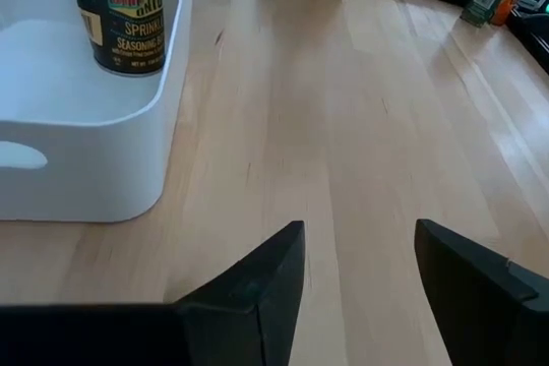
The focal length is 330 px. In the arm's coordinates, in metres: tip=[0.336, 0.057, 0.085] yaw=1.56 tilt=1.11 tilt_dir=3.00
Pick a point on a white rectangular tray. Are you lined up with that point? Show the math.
White rectangular tray: pixel (79, 151)
Spot straight below the gripper: (298, 328)
Gap right in the picture ≈ -0.107 m
Gap up in the picture ≈ 0.040 m
Picture right, in the arm's axes = (cos(yaw), sin(yaw)) = (cos(1.56), sin(1.56)) = (0.011, 1.000)
Picture up, in the arm's axes = (-sin(yaw), cos(yaw)) = (-1.000, 0.011)
Move = gap right * picture right + gap up * picture up = -0.107 * (0.011, 1.000) + 0.040 * (-1.000, 0.011) = (-0.041, -0.107) m
Target = tip + move = (0.336, 0.057) + (-0.041, -0.107) = (0.295, -0.050) m
Length of the move = sqrt((-0.041)^2 + (-0.107)^2) = 0.115 m
Lined up (within 0.02 m)? 0.115 >= 0.02, so no
